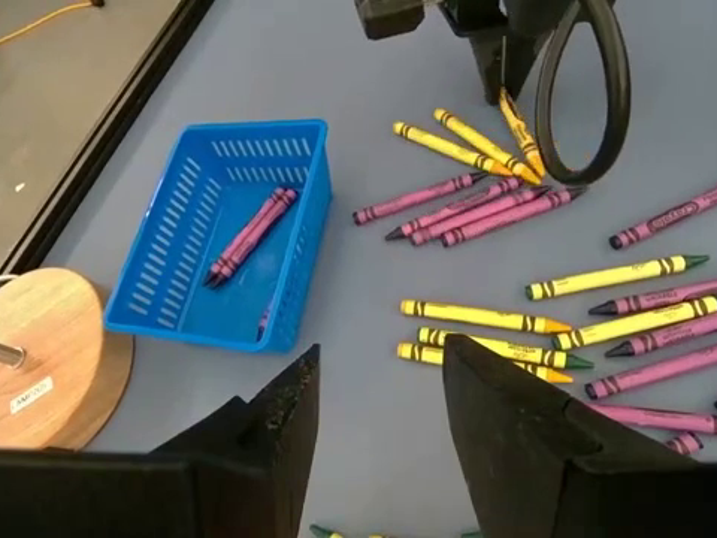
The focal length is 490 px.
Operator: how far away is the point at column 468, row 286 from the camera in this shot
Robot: 294 millimetres or so.
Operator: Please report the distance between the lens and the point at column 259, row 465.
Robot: Around 54 millimetres.
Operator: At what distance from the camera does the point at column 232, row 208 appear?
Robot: That's 363 millimetres.
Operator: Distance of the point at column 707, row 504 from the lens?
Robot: I'd say 41 millimetres.
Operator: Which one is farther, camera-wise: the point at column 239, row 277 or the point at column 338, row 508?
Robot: That's the point at column 239, row 277.
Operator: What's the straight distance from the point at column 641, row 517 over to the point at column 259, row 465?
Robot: I get 39 millimetres.
